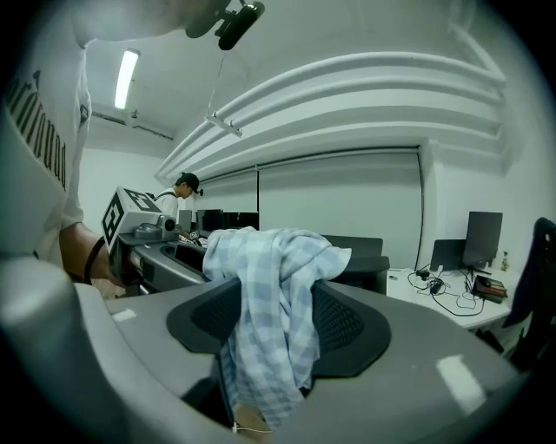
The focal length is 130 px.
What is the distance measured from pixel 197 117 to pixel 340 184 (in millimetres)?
2700

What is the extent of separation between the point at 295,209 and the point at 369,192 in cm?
73.2

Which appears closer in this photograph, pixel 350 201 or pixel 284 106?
pixel 284 106

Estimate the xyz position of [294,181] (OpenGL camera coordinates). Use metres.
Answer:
(0.166, 0.406, -1.365)

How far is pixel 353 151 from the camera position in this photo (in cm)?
103.1

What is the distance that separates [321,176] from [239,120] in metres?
0.928

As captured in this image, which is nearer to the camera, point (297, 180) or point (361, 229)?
point (361, 229)

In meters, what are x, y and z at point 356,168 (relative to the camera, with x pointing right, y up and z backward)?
(0.704, 0.466, -1.055)

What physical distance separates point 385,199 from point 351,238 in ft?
1.676

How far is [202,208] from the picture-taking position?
2287 mm

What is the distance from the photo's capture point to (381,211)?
97.4cm

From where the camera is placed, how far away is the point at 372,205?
1.012 metres

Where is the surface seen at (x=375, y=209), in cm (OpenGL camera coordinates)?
(84.2, 8.9, -99.9)

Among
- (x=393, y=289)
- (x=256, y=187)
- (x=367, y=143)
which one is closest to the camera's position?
(x=393, y=289)

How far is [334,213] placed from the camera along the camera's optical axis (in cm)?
118.7

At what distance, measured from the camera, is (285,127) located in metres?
1.078

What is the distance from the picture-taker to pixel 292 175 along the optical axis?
4.513 feet

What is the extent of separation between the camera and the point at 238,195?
1794mm

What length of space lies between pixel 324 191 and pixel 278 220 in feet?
1.962

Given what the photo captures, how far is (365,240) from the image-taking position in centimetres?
83.4

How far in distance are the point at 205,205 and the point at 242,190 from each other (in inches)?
39.32

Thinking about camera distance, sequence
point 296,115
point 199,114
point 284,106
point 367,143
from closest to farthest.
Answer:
1. point 284,106
2. point 367,143
3. point 296,115
4. point 199,114
